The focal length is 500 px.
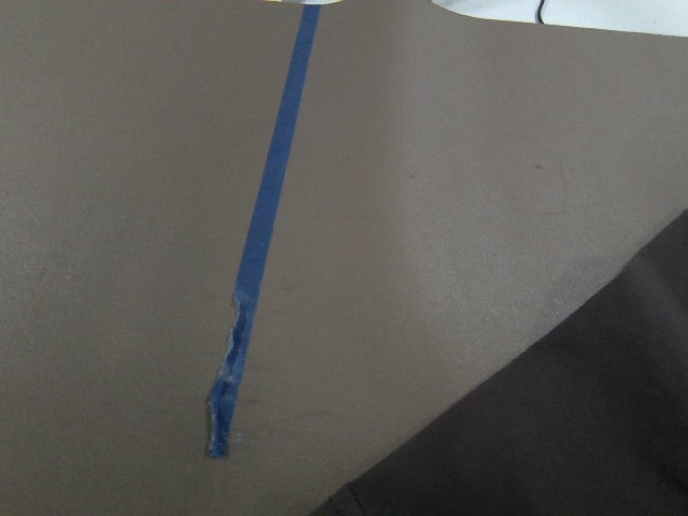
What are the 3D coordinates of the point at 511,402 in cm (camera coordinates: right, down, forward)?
(5.8, 4.9, 17.3)

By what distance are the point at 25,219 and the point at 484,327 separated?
193mm

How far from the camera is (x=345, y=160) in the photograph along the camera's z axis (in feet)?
0.762

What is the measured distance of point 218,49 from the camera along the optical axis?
27.4 centimetres

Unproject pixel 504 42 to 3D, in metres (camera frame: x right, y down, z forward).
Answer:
(0.091, -0.125, 0.285)

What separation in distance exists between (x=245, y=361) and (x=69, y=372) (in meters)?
0.061

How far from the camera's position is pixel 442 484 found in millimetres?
159

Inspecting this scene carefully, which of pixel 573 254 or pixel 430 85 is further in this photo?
pixel 430 85

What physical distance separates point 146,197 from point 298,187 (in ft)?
0.216

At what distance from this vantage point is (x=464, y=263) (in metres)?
0.203

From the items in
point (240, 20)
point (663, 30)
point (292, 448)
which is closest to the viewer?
point (292, 448)

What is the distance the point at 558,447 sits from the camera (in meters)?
0.166

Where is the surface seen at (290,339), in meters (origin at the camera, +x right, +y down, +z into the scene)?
(-0.020, 0.029, 0.184)

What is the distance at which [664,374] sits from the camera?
0.179 metres

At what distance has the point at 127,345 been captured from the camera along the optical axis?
18.1 cm

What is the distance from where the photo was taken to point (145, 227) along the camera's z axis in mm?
209

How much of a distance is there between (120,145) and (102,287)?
76 millimetres

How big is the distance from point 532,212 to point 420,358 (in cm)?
8.7

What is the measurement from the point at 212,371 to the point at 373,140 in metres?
0.130

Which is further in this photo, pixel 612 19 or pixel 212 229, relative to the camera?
pixel 612 19

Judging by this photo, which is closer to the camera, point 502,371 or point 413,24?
point 502,371

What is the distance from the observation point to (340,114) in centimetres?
24.9

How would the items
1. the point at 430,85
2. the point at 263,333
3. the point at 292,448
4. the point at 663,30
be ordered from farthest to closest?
the point at 663,30 > the point at 430,85 > the point at 263,333 > the point at 292,448
